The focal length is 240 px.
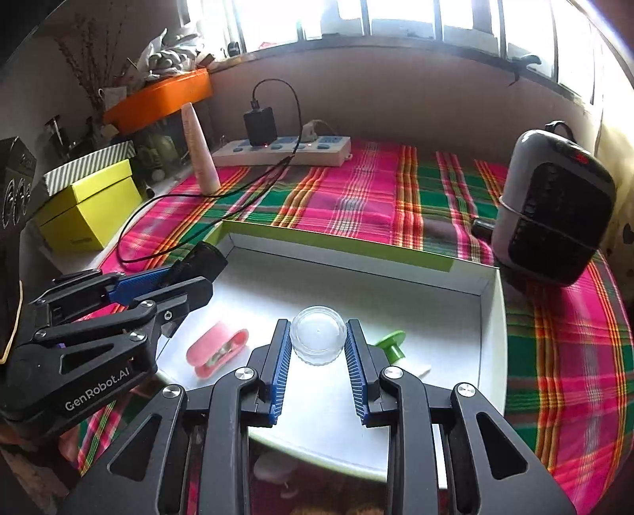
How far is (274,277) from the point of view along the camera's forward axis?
0.683 ft

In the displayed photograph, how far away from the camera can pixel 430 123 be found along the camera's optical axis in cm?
37.5

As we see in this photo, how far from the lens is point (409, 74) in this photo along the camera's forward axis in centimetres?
32.5

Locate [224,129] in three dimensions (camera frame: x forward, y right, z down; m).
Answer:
(0.515, -0.230, -0.343)

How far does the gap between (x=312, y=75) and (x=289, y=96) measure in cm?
7.1

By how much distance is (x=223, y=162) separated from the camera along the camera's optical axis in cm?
40.9

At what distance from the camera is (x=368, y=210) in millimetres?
254

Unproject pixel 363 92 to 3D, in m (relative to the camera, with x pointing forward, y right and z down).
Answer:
(0.380, 0.094, -0.338)

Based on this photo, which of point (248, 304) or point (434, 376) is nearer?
point (434, 376)

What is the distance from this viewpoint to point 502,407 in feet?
0.271

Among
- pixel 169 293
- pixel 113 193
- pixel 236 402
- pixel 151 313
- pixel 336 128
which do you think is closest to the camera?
pixel 236 402

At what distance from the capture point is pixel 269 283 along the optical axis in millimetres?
204

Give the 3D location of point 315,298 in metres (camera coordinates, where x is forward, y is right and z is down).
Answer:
(0.189, 0.000, 0.025)

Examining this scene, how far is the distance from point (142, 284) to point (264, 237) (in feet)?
0.375

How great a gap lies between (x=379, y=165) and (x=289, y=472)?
0.372m

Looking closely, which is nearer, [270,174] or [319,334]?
[319,334]

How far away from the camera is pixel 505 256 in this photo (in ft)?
0.558

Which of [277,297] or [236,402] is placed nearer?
[236,402]

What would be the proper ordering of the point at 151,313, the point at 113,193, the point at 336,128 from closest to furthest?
1. the point at 151,313
2. the point at 113,193
3. the point at 336,128

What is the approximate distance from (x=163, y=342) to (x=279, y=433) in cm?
12.3

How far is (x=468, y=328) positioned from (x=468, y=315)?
0.038 ft

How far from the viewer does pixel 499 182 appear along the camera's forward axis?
293 mm

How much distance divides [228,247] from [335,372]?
0.158m
